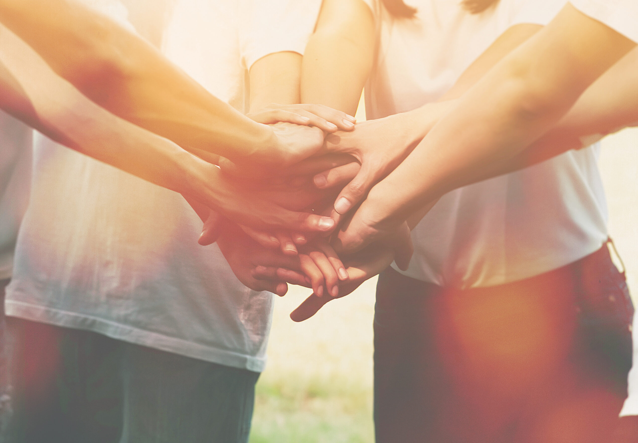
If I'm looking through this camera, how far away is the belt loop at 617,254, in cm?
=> 87.6 centimeters
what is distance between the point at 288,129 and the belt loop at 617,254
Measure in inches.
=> 17.9 inches
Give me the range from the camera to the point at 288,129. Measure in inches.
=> 33.9 inches
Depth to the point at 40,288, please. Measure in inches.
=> 38.4 inches
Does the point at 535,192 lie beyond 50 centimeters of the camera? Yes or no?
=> yes
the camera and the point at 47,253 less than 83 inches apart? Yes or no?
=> yes
